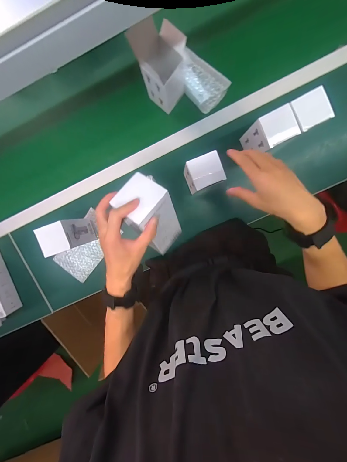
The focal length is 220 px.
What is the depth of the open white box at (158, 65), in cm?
52.7
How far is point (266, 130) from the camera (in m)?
0.491
